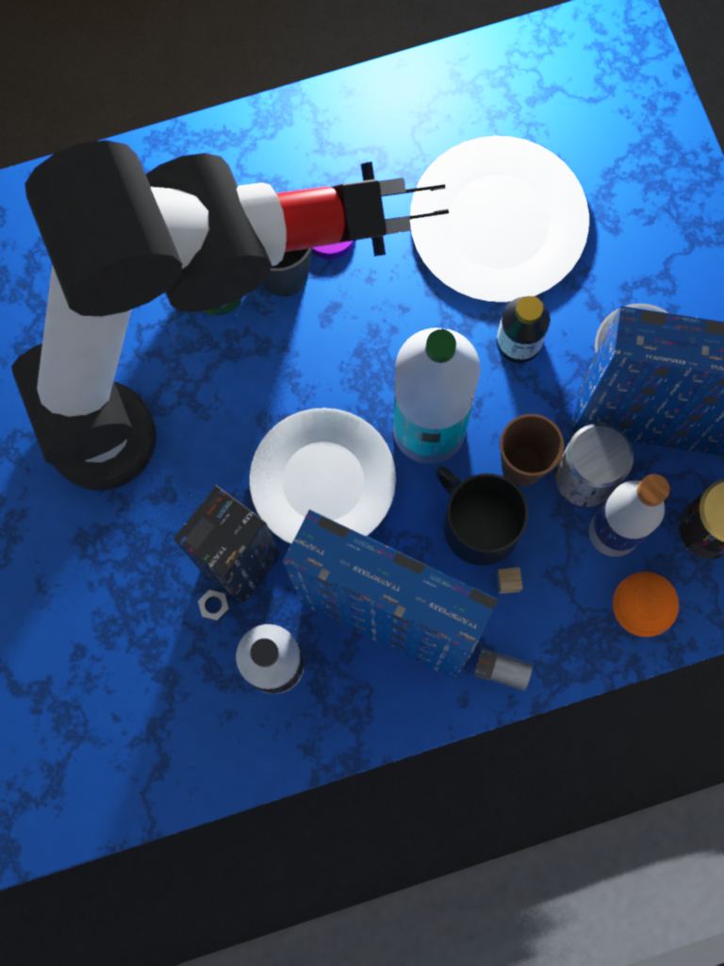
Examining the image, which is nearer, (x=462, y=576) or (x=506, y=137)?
(x=462, y=576)

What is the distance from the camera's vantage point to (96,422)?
1343 mm

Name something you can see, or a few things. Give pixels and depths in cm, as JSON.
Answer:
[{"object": "nut", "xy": [205, 602], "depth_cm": 148.8}, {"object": "bottle", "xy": [522, 329], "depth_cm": 147.8}]

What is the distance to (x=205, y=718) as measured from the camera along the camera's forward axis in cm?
147.4

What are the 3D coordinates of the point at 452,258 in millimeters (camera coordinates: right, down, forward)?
(113, -279, 1588)

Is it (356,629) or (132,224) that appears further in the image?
(356,629)

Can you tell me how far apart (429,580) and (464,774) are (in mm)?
1101

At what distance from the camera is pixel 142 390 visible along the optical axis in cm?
156.5

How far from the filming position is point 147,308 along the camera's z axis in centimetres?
158.9

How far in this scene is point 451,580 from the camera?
1195mm

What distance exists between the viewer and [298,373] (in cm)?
156.7

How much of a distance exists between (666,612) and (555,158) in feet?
1.94

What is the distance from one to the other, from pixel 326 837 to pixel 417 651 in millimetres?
916

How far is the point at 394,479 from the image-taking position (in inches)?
59.61

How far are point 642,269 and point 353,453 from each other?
16.97 inches

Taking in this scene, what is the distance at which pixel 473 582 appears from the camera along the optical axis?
1.50m

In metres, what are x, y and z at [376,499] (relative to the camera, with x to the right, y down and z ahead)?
(0.017, 0.020, 1.517)

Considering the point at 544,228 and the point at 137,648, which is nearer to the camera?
the point at 137,648
